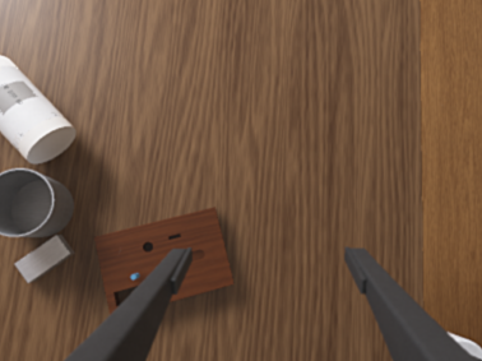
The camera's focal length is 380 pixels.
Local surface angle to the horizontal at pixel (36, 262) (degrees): 0
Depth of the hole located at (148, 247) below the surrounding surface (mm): 13
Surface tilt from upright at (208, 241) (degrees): 90
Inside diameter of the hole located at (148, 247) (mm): 12
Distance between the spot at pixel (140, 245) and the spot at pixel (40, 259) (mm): 116
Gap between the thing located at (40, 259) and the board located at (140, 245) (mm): 31
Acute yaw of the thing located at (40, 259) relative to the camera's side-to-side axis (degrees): 38
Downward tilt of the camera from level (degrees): 80
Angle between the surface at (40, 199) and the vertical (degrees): 90
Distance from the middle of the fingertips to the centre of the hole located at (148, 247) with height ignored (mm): 102
